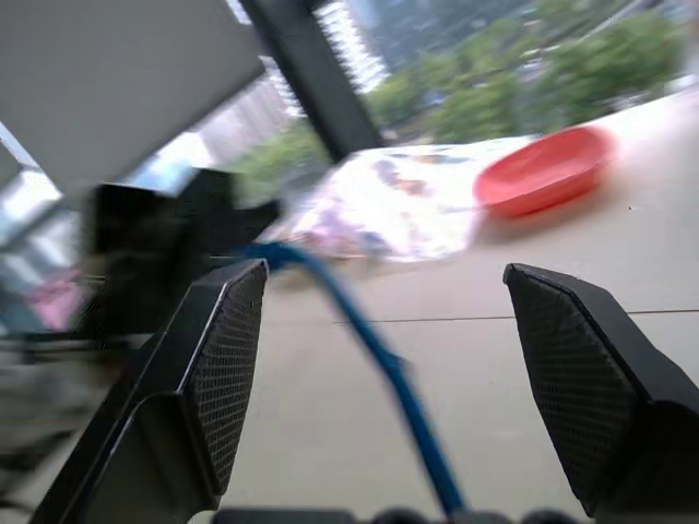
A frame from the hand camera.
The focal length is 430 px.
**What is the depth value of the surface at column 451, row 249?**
48.0 centimeters

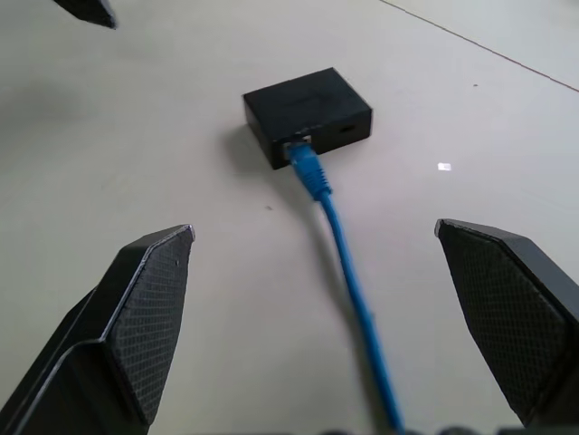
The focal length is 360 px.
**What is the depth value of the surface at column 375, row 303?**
13.0 centimeters

